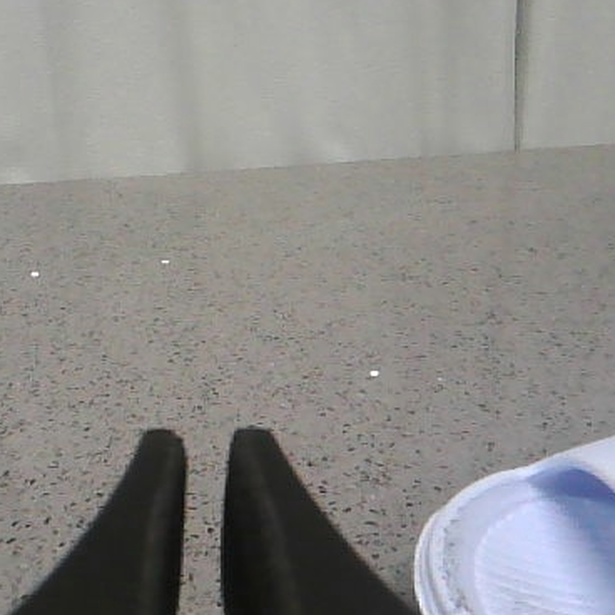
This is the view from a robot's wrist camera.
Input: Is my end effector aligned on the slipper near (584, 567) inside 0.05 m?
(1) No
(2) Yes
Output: (1)
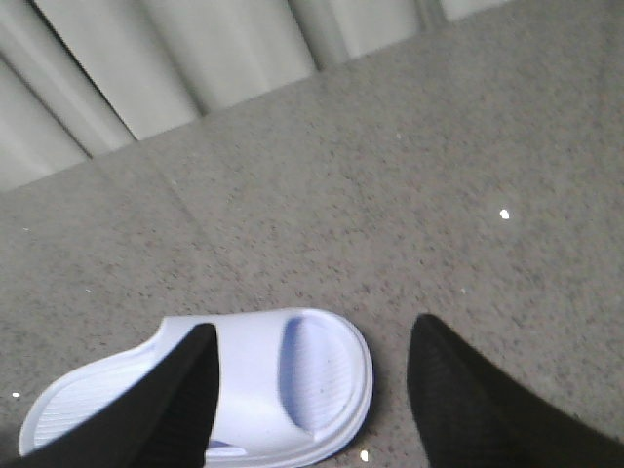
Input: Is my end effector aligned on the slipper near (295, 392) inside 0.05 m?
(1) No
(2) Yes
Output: (1)
